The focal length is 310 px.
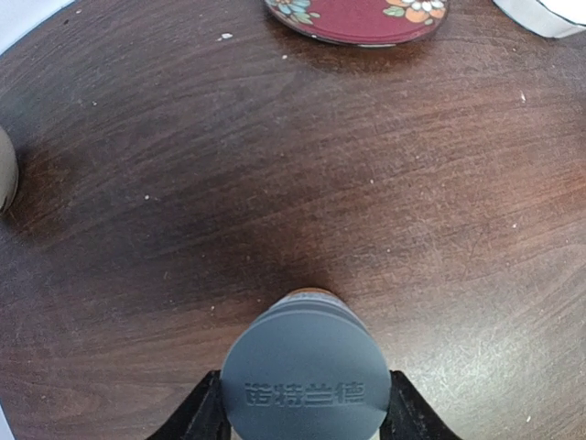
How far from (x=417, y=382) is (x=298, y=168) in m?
0.165

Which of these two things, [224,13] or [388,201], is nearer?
[388,201]

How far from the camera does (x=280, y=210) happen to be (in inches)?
7.72

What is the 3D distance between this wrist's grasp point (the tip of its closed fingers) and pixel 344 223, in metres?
0.119

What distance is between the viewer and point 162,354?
19.0 cm

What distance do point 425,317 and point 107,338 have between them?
0.229 metres

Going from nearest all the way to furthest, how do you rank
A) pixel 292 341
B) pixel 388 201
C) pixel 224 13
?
pixel 292 341
pixel 388 201
pixel 224 13

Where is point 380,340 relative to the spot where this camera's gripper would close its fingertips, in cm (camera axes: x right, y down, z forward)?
(5.0, 1.8, 9.3)

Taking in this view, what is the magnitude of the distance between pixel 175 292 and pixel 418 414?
17.2 cm

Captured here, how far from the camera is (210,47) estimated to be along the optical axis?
0.211 metres

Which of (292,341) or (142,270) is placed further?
(142,270)

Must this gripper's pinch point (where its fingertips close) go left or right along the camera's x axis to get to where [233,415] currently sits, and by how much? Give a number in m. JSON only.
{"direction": "left", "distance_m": 0.022}

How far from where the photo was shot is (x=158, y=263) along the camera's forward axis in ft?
0.643

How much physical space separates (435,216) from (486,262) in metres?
0.051

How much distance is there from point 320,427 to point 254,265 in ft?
0.412

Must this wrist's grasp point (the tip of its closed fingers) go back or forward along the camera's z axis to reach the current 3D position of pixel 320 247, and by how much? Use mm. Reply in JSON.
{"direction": "forward", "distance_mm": 100}

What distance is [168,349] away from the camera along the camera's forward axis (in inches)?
7.48

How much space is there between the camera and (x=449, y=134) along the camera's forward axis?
19.7 cm

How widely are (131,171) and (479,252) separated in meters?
0.256

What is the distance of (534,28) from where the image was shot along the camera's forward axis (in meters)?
0.196

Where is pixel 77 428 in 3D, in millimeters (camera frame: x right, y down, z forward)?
(-200, 177, 185)

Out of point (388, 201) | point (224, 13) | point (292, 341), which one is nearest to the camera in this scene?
point (292, 341)

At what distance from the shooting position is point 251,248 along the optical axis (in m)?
0.195

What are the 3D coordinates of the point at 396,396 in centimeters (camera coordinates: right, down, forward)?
(2.8, 4.9, 7.9)

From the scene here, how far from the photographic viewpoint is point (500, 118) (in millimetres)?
197

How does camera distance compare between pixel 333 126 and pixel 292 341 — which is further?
pixel 333 126

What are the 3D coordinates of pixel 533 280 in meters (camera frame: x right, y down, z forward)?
(0.174, 0.038, 0.184)
